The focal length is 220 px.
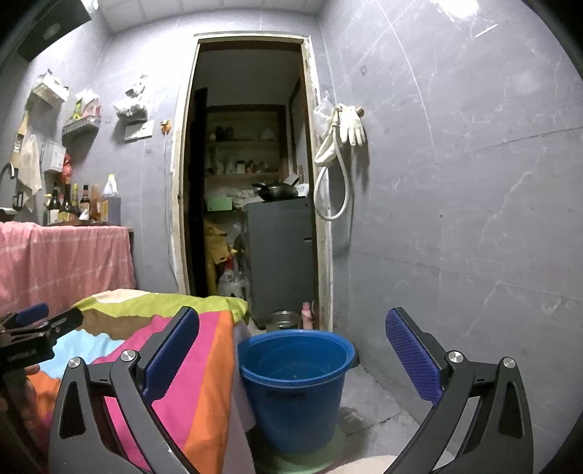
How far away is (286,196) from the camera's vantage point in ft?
5.32

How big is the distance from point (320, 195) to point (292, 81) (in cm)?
153.1

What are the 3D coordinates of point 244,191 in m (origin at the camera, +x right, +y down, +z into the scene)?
(-0.463, -0.529, 2.249)

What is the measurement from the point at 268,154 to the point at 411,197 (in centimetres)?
192.4

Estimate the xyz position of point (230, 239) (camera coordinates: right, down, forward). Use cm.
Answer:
(-55.7, -2.9, 208.2)

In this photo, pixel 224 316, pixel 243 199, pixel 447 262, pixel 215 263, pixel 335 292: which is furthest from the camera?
pixel 243 199

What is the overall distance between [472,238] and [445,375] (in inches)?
20.39

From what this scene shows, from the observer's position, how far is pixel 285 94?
2.02m

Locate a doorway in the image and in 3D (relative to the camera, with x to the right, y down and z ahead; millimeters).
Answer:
[251,175], at (-387, -700, 2242)

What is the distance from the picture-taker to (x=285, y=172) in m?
2.25

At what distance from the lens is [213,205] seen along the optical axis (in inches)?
80.95

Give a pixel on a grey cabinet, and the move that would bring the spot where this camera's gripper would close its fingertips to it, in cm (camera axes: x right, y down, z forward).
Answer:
[281,255], offset (-5.2, 4.6, 129.7)

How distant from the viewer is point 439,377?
0.06 metres

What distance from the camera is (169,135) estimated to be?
89.9 cm

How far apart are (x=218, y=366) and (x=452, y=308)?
57.0cm

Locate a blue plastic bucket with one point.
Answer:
[295,379]

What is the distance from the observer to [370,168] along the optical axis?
843mm

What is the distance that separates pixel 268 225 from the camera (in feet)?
4.58

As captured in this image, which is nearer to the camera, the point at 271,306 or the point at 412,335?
the point at 412,335

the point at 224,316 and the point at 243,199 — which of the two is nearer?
the point at 224,316
